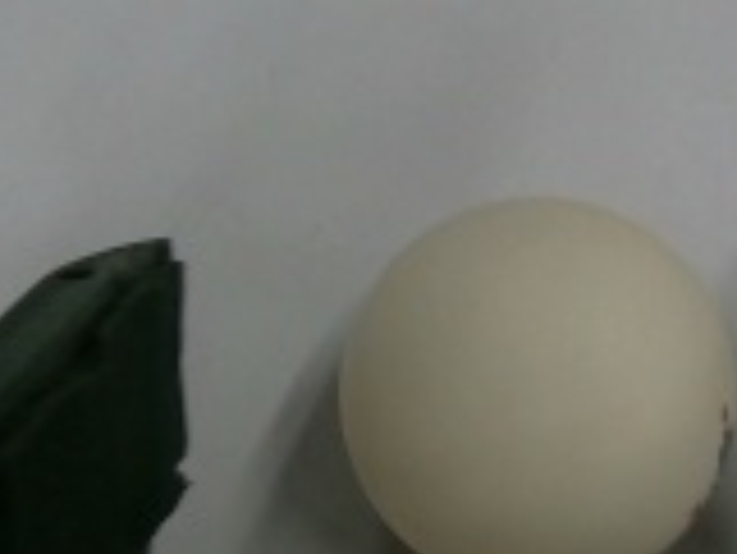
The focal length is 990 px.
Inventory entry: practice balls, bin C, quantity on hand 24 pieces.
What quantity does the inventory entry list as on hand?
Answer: The entry lists 24 pieces on hand.
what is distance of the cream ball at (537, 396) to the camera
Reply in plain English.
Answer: The distance from the camera to the cream ball at (537, 396) is 8.4 cm.
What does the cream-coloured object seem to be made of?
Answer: It seems to be made of a smooth, matte material, possibly plastic or rubber.
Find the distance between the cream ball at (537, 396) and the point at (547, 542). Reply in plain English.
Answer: The straight-line distance between the cream ball at (537, 396) and the point at (547, 542) is 1.4 cm.
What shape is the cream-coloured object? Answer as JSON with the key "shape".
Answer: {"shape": "round"}
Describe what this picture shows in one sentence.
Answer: A smooth cream ball sits on a plain pale grey surface, with a dark green, rough-edged object at the left.
